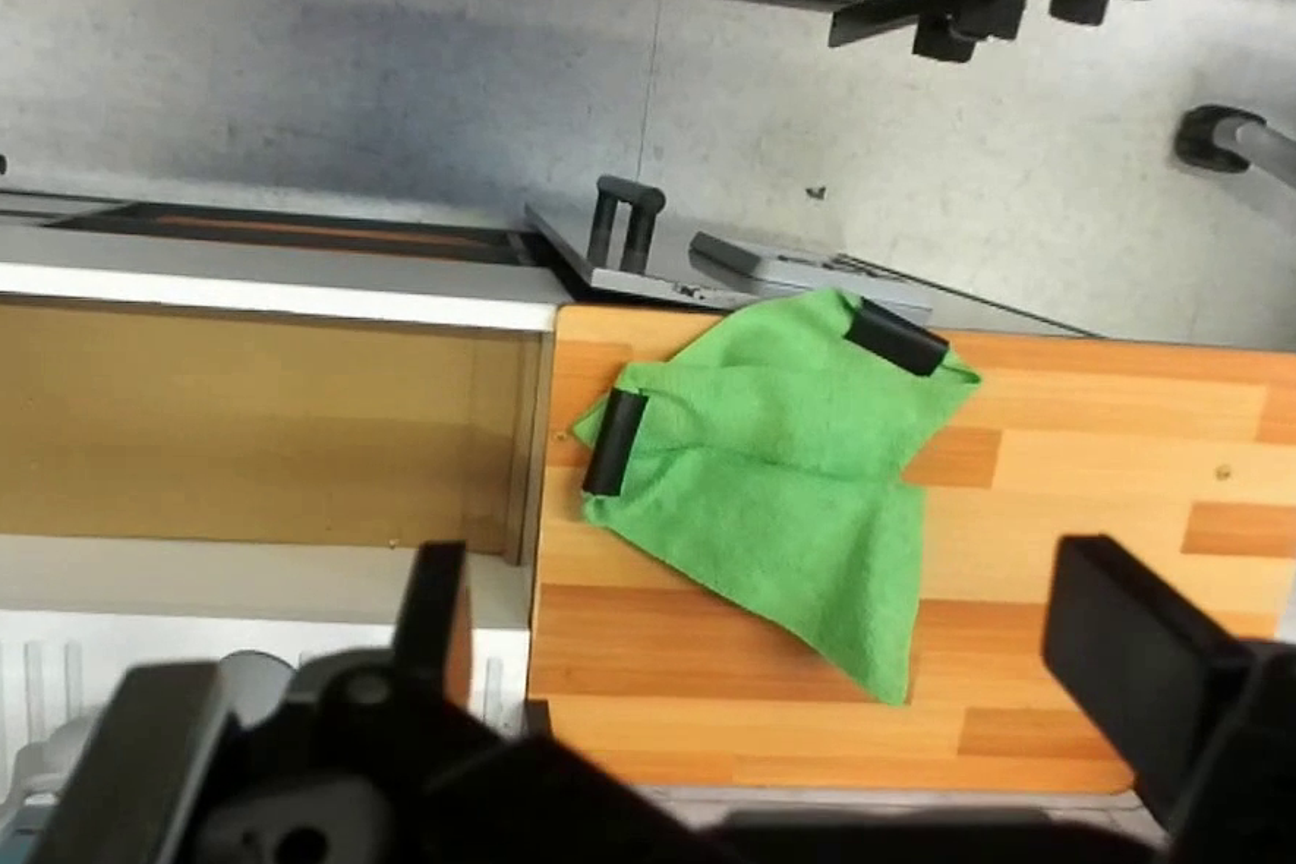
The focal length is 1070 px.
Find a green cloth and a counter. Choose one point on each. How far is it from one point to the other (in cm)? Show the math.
Green cloth: at (775, 470), depth ≈ 50.1 cm
Counter: at (1125, 442), depth ≈ 53.7 cm
Gap in the image plane ≈ 18.2 cm
Depth gap = 53.7 - 50.1 = 3.6 cm
Distance = √(gap in the image plane² + depth gap²) = √(18.2² + 3.6²) = 18.6 cm
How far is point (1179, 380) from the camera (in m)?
0.532
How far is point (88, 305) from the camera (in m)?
0.563
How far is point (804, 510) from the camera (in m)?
0.505
